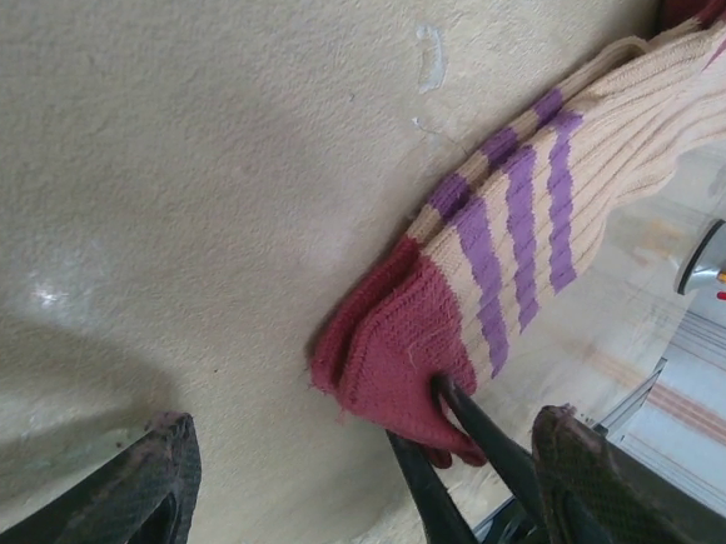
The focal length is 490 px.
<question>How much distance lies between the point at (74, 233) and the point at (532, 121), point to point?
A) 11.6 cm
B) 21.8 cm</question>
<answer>A</answer>
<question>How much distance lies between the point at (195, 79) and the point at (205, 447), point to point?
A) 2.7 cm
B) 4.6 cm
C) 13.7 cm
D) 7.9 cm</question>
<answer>D</answer>
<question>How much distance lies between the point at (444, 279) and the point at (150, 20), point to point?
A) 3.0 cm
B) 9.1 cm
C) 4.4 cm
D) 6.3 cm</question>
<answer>B</answer>
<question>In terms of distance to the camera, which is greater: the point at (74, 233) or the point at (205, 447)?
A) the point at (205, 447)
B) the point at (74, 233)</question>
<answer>A</answer>
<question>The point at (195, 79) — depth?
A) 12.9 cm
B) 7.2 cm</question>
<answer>B</answer>
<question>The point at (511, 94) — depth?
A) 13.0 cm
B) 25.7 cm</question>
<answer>A</answer>
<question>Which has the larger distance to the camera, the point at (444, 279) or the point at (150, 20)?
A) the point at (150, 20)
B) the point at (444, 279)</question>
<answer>B</answer>
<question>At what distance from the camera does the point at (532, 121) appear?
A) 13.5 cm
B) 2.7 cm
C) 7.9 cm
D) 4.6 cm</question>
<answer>A</answer>
